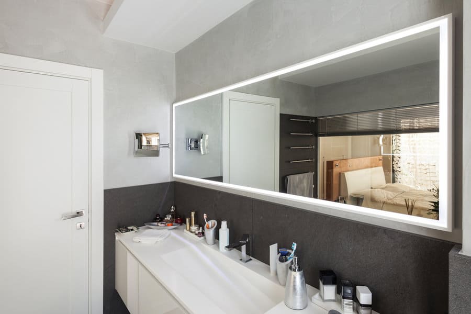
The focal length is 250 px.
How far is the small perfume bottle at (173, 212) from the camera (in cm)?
220.7
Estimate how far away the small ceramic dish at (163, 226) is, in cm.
204.5
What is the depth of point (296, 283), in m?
1.00
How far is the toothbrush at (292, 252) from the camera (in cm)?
112.7
